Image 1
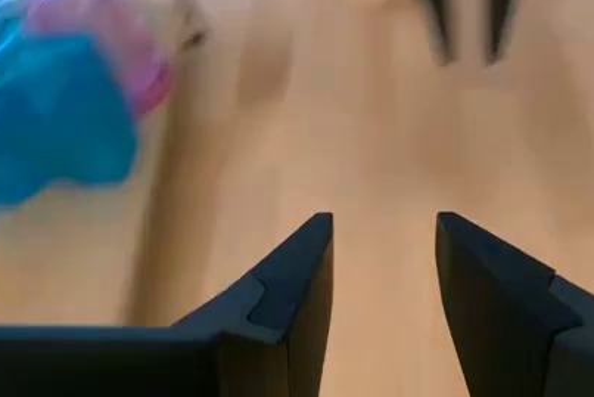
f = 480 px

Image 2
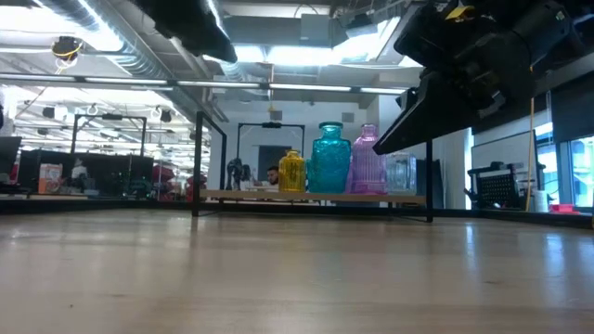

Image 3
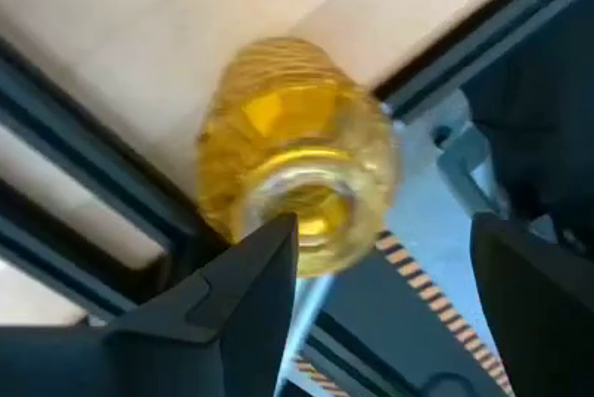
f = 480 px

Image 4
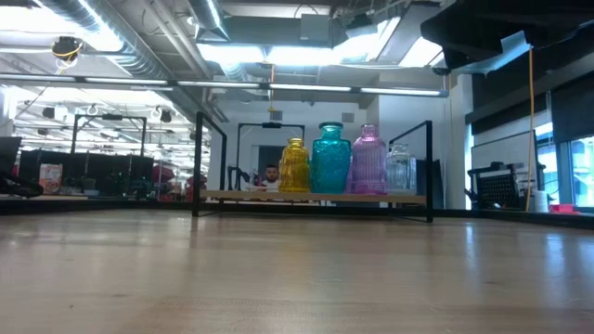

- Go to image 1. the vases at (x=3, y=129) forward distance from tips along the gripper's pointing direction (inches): 6.0
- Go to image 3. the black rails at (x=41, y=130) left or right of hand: left
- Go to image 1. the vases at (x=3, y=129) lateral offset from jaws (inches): 7.7 left
